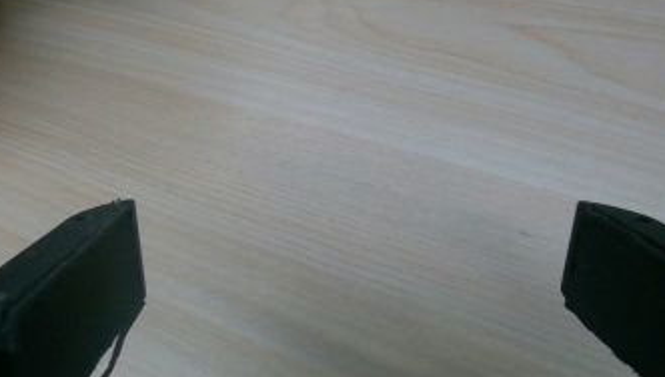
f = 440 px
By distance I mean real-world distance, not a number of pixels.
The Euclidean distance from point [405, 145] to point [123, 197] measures 11 centimetres.
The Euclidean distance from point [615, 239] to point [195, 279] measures 12 centimetres.
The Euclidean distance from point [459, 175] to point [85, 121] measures 16 centimetres.
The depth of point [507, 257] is 14 centimetres.
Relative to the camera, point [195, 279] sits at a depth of 15 centimetres.
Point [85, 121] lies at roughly 19 centimetres from the camera.
